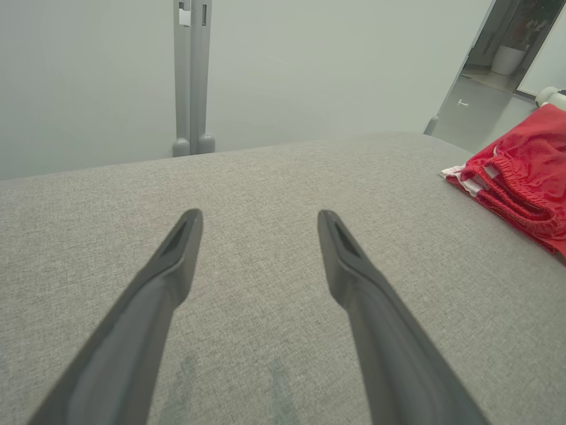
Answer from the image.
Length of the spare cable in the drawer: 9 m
[request] Is pixel [423, 123] more distant from the camera than 91 inches?
[reply] no
[request] How much further from the camera does pixel [476, 234] appear to be than pixel [224, 203]? A rough figure will do.
[reply] The front-to-back separation from pixel [224, 203] back to pixel [476, 234] is 2 inches.
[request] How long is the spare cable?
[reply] 9 m long
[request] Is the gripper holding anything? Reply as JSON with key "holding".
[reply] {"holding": "no"}
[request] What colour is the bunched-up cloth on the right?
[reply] The cloth is red.
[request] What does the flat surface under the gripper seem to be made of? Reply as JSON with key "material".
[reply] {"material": "fabric"}
[request] Tell me the distance from the viewpoint to pixel [125, 172]. A rough figure will do.
[reply] Pixel [125, 172] sits 11 inches from the camera.
